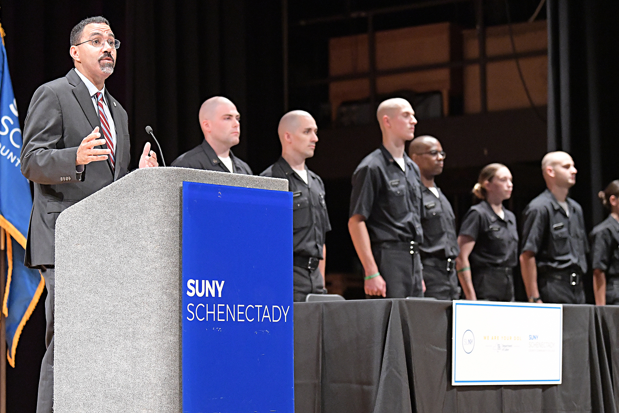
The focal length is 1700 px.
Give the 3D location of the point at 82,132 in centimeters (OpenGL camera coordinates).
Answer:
(-57, 18, -424)

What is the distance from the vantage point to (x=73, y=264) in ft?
10.6

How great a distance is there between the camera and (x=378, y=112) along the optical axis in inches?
306

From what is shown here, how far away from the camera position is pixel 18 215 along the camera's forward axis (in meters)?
7.37

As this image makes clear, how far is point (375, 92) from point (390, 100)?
35.3 feet

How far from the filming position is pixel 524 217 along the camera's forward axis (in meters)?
9.44

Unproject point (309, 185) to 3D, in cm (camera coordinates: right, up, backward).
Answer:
(0, 9, -747)

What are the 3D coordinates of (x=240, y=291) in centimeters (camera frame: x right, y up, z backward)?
(-12, -14, -289)

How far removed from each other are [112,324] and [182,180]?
0.95 ft

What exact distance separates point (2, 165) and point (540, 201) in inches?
127

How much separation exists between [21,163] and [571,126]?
8484mm

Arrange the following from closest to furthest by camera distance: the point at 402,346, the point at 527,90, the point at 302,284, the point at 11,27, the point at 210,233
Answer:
the point at 210,233
the point at 402,346
the point at 302,284
the point at 11,27
the point at 527,90

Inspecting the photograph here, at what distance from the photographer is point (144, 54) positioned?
10.4 meters

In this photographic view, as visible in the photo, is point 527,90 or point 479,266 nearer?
point 479,266

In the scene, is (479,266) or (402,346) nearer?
(402,346)

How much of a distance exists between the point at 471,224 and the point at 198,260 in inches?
261

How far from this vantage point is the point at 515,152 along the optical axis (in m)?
15.6

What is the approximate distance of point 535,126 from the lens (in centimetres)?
1554

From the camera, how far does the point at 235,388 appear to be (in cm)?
284

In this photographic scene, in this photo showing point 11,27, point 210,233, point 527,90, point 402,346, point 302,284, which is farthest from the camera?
point 527,90

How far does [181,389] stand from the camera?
2.74 m

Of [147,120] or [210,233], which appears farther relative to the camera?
[147,120]

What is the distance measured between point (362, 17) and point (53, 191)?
15054mm
